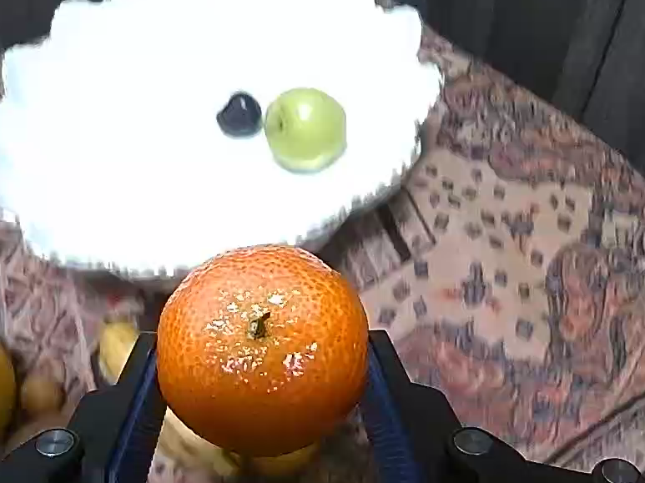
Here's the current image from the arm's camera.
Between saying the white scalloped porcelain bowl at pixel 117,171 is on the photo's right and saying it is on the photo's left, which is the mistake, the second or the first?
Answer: the first
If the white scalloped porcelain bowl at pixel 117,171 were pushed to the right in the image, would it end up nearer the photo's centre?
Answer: yes
